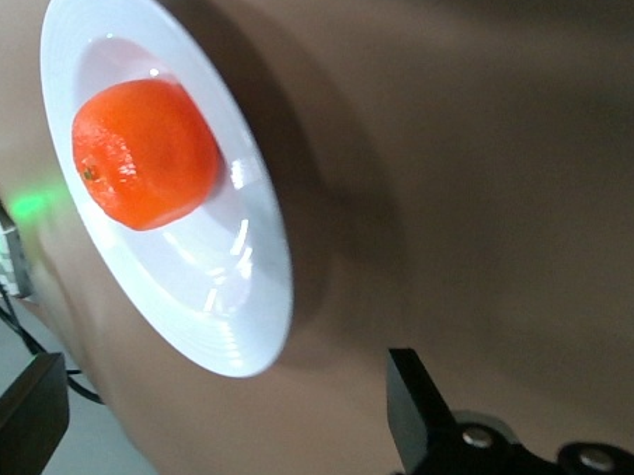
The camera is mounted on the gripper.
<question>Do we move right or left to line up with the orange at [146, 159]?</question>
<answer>Left.</answer>
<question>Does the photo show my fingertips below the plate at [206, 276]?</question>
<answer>Yes.</answer>
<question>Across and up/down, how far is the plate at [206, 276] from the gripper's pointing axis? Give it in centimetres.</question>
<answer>2.0 cm left, 2.1 cm down.</answer>
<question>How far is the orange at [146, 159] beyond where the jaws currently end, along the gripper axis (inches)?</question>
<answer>Around 3.2 in.</answer>
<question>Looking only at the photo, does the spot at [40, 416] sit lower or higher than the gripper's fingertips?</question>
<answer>Lower.</answer>
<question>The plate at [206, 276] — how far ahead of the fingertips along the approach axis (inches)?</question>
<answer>Around 5.4 in.</answer>
